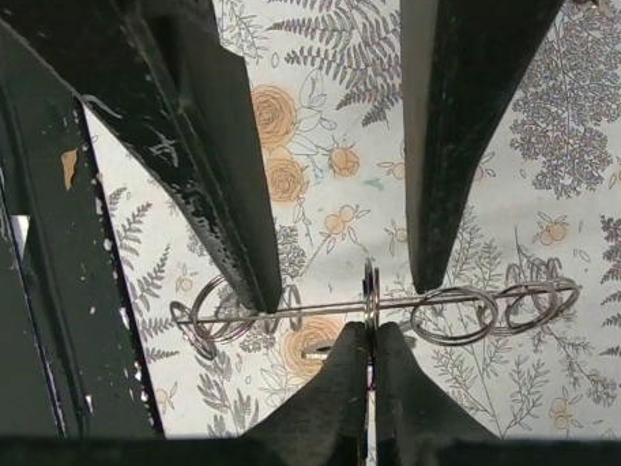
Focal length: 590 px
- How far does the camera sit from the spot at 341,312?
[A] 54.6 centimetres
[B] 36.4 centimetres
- B
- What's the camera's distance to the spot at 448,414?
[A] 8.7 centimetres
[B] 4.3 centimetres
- A
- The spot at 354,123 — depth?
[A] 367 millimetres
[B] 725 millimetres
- A
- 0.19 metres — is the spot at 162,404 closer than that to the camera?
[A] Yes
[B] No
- B
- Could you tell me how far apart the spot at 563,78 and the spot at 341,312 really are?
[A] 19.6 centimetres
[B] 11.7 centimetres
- A
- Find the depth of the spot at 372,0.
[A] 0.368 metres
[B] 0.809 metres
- A
